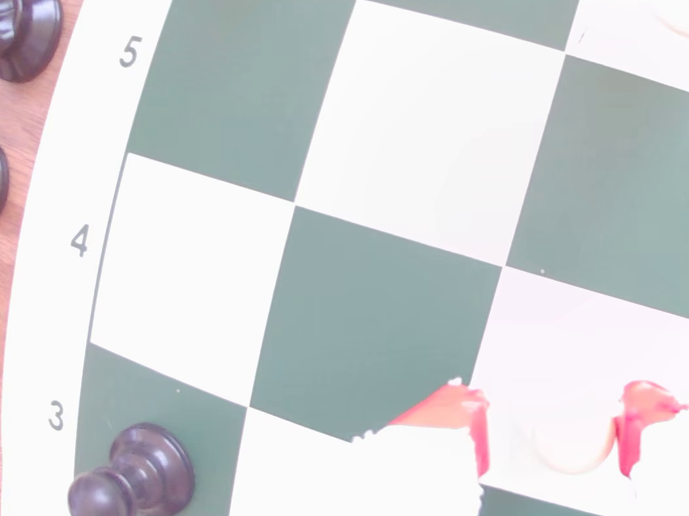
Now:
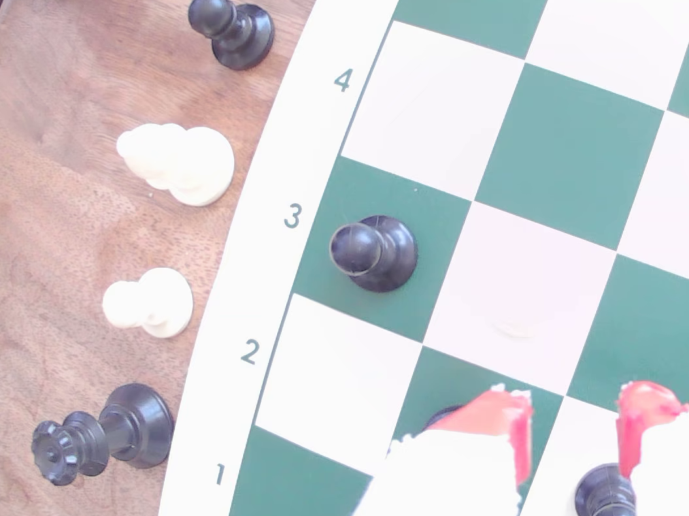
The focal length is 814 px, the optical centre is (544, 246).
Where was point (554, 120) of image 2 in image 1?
[341, 290]
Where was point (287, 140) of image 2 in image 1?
[34, 321]
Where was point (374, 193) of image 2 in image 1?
[131, 393]
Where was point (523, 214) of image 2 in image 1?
[311, 425]
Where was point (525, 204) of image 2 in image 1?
[312, 412]
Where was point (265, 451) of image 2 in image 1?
out of view
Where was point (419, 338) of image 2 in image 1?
out of view
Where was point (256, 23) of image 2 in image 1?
out of view
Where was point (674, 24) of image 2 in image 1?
[513, 126]
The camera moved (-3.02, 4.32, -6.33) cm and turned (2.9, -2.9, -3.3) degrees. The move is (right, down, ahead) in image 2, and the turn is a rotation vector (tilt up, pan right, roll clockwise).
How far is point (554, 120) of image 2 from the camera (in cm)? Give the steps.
Match in image 1: (341, 290)
Lens distortion: small
Corrected for the turn = (341, 290) rotated by (-2.9, 2.9, 3.3) degrees = (380, 320)
Disparity in y = 320 - 120 = 200 px
Pixels from centre = 320 - 246 = 74 px
Depth = (focal length * move down - pixels from centre * move ahead) / disparity = (814 * 4.32 - 74 * (-6.33)) / 200 = (3516.48 - (-468.42)) / 200 = 3984.9 / 200 = 19.9 cm
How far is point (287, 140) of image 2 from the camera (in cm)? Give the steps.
Match in image 1: (34, 321)
Lens distortion: too large to triangulate
Depth: about 19.7 cm
